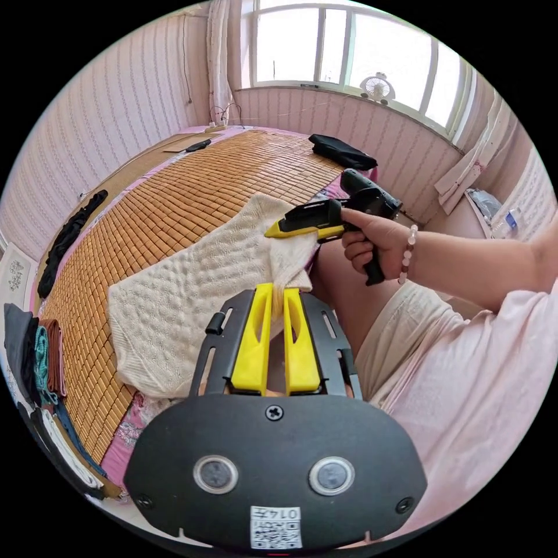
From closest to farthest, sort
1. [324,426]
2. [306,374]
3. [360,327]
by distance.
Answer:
[324,426], [306,374], [360,327]

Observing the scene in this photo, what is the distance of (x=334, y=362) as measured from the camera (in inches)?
2.69

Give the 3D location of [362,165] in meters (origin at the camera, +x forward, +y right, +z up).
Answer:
(0.609, 0.391, 0.575)

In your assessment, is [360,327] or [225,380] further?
[360,327]

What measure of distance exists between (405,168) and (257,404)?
1.912m

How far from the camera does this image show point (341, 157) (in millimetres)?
604

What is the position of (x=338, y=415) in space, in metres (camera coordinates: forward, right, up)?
(0.043, 0.019, -0.045)

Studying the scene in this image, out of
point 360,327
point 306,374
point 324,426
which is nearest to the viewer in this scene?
point 324,426

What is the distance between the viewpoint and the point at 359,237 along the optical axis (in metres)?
0.202

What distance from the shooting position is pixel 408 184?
1158mm

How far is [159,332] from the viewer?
0.683 feet

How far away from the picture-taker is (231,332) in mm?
81

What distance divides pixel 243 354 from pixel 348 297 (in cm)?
27.4

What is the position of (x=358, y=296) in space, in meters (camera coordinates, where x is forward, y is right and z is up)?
(0.288, 0.143, -0.022)

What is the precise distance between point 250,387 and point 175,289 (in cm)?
25.4

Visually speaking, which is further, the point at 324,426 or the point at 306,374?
the point at 306,374

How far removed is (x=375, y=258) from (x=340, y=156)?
2.325 ft

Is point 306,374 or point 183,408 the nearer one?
point 183,408

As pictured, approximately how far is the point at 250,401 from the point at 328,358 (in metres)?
0.040

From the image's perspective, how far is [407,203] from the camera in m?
1.347

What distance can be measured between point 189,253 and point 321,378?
31.1cm

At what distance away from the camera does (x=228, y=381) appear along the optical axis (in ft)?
0.200

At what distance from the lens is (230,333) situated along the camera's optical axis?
8.1 centimetres
